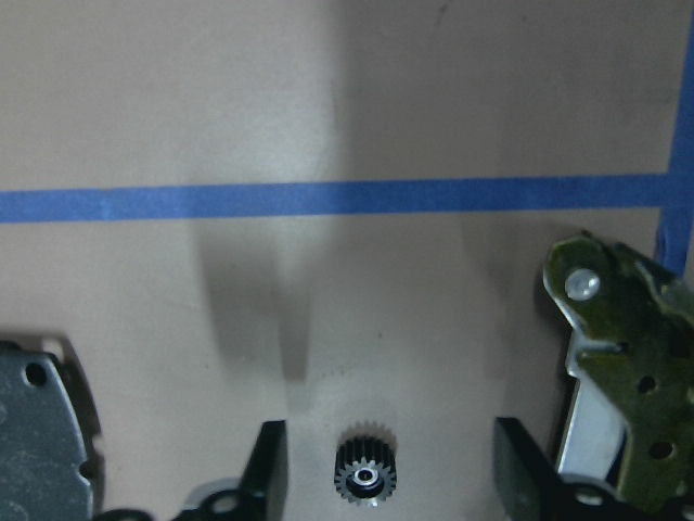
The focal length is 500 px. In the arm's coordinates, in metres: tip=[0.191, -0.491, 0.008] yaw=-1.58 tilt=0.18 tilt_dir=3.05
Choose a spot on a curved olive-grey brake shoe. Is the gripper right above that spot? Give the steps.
Curved olive-grey brake shoe: at (625, 370)
Where the gripper would land: (386, 415)
Error right in the picture ≈ 0.070 m
Error up in the picture ≈ 0.027 m
Picture right, in the arm's axes = (cos(yaw), sin(yaw)) = (cos(-1.58), sin(-1.58)) = (-0.009, -1.000)
Picture up, in the arm's axes = (-sin(yaw), cos(yaw)) = (1.000, -0.009)
Move = error right · picture right + error up · picture up = 0.070 · (-0.009, -1.000) + 0.027 · (1.000, -0.009) = (0.026, -0.070) m
New position = tip + move = (0.191, -0.491) + (0.026, -0.070) = (0.217, -0.561) m
Distance to move = √(0.026² + (-0.070)²) = 0.075 m
Lined up (within 0.02 m)? 0.075 ≥ 0.02, so no
